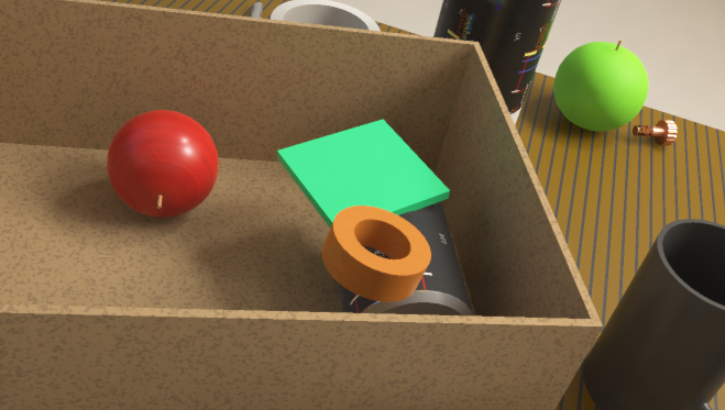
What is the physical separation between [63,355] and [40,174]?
247mm

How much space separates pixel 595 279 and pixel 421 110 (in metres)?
0.18

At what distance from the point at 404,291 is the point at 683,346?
15.7cm

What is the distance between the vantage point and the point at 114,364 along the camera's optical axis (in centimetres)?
34.2

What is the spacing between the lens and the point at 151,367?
1.136ft

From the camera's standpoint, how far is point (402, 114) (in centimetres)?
58.7

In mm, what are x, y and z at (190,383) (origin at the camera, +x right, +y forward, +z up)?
(-77, 357, -80)

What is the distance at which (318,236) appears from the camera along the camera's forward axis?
0.55m

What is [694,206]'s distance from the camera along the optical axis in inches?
26.14

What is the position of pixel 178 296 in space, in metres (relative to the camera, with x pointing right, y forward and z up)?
(-0.113, 0.486, -0.056)

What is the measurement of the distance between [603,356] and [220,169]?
0.30 m

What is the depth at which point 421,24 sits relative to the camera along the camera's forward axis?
2.69 metres

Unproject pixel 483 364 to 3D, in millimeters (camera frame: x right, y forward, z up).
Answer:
(58, 374, -76)

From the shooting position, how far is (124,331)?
0.33m

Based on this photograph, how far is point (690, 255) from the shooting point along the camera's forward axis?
46.9cm

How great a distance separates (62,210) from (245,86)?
149 millimetres

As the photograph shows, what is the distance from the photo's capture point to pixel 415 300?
42.2 cm
